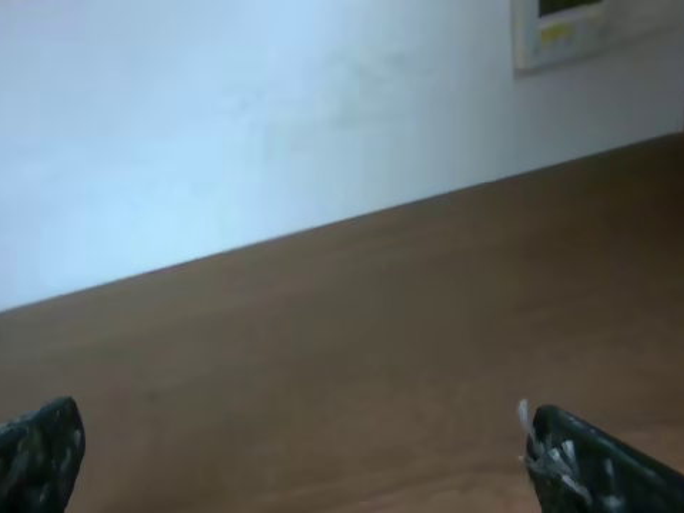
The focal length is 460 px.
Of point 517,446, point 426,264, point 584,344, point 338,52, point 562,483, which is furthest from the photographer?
point 338,52

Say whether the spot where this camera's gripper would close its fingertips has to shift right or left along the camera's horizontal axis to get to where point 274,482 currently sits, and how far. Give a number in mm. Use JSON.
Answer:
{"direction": "left", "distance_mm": 40}

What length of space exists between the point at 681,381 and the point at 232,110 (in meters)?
0.51

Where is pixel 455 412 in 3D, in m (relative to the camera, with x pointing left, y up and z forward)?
(-0.082, -0.113, 0.342)

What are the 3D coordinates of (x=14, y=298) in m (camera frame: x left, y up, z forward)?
(0.468, -0.060, 0.627)

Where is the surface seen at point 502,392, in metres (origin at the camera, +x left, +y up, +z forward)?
(-0.118, -0.101, 0.350)

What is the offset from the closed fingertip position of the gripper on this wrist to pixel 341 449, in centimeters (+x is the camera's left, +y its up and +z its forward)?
(-0.6, -10.4, 23.8)

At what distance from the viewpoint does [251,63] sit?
544 millimetres

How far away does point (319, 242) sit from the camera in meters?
0.61

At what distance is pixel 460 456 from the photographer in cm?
31.2

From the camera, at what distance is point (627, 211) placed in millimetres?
530

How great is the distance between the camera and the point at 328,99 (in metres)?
0.58

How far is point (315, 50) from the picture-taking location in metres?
0.55

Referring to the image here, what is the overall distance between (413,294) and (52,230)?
0.48 meters

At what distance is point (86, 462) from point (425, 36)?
571mm

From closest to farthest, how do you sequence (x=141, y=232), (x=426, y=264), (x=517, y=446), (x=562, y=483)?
(x=562, y=483), (x=517, y=446), (x=426, y=264), (x=141, y=232)

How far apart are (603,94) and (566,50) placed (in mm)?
92

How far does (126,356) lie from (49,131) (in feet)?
0.97

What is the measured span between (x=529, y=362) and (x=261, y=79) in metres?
0.43

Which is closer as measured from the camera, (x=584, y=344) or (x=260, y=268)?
(x=584, y=344)

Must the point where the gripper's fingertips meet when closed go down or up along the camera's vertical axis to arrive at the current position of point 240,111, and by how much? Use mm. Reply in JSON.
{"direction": "up", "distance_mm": 214}

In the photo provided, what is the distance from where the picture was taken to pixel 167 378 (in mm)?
437

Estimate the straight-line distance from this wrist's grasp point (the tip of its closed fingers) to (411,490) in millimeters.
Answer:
238

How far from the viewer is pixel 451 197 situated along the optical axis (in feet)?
2.13

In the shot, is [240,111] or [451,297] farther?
[240,111]

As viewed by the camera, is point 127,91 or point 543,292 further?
point 127,91

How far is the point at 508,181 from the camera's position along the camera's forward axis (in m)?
0.66
